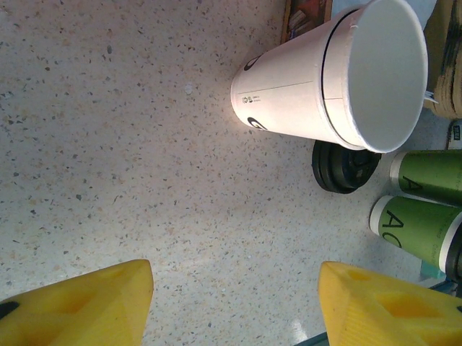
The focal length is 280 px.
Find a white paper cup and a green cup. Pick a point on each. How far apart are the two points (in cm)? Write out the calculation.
White paper cup: pixel (345, 84), depth: about 14.1 cm
Green cup: pixel (426, 228), depth: about 33.7 cm
Gap across the image: about 21.1 cm
Depth gap = 33.7 - 14.1 = 19.6 cm
Total distance = sqrt(gap across the image^2 + depth gap^2) = sqrt(21.1^2 + 19.6^2) = 28.8 cm
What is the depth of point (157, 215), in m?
0.230
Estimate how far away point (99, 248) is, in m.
0.208
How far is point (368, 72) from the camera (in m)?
0.157
